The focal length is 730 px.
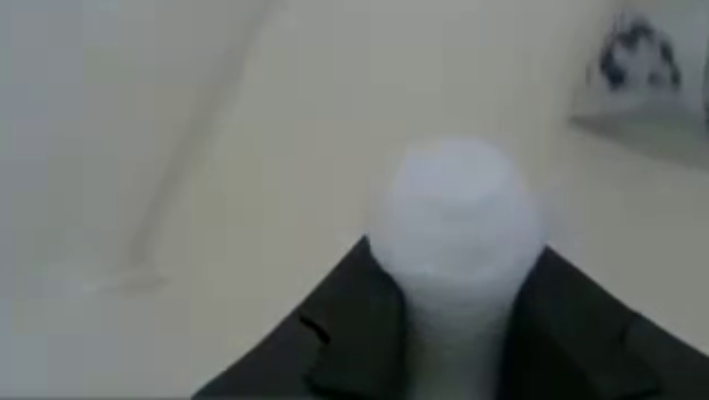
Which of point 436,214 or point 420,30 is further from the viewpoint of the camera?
point 420,30

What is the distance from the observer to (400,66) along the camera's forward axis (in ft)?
0.79

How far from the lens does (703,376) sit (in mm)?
63

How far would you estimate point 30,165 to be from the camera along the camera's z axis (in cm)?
28.5

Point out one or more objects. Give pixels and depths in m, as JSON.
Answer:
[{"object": "small white vial", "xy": [454, 252], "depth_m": 0.082}]

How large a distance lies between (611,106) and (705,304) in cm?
6.4

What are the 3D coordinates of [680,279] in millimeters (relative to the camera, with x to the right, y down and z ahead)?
(97, 24, 216)

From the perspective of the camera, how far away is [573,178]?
0.738 feet

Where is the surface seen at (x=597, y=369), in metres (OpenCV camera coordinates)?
(0.021, 0.015, 0.065)

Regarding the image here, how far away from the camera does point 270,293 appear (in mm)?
255

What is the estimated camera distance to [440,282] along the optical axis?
0.269 feet

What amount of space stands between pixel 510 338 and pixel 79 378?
0.23m

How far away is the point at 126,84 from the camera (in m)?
0.27

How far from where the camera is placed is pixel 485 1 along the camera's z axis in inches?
9.16

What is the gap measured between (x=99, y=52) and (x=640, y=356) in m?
0.25

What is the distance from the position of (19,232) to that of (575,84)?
0.21 m
